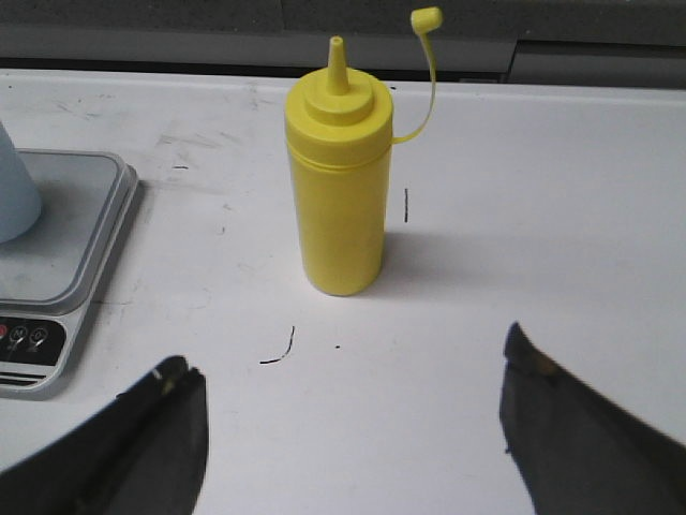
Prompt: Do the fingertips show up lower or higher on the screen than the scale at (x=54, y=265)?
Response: lower

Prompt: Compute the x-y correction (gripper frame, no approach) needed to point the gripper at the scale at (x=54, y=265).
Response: 211 mm to the left / 78 mm down

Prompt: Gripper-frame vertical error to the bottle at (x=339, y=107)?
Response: 42 mm up

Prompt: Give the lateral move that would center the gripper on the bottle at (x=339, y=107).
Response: 5 mm to the left

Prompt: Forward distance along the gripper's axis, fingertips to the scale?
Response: approx. 256 mm

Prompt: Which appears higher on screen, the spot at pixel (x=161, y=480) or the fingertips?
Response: the fingertips

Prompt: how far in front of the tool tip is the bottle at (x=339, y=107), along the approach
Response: approx. 182 mm

